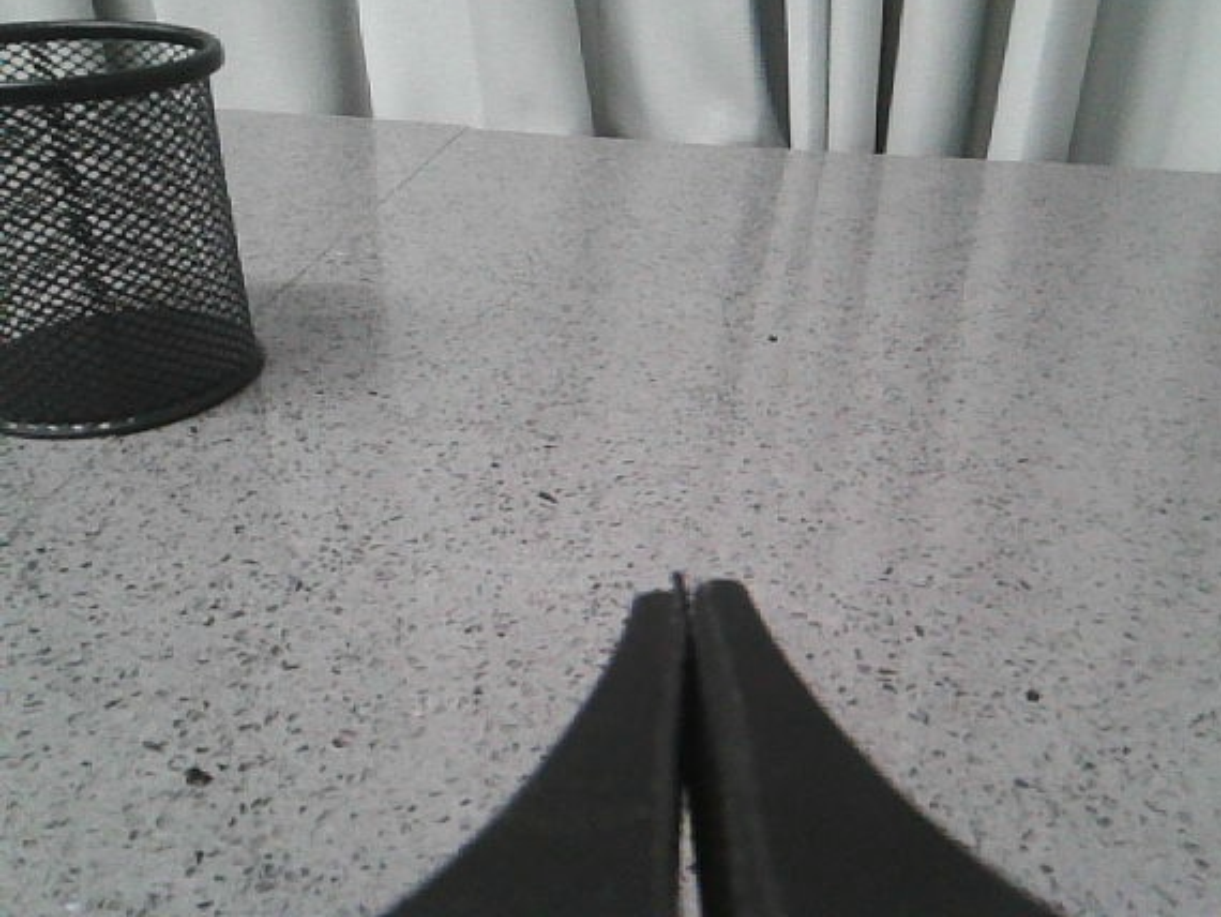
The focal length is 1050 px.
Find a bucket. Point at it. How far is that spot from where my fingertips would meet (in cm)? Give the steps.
Where the fingertips would meet: pixel (699, 665), depth: about 11.7 cm
Bucket: pixel (110, 230), depth: about 27.0 cm
Ahead = object depth - fingertip depth = 27.0 - 11.7 = 15.3 cm
Right of the fingertips: about -14.9 cm
Down from the fingertips: about -7.0 cm
Distance = sqrt(ahead^2 + right^2 + down^2) = sqrt(15.3^2 + (-14.9)^2 + (-7.0)^2) = 22.5 cm
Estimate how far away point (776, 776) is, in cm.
7.6
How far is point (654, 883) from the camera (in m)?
0.063
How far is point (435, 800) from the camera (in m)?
0.187
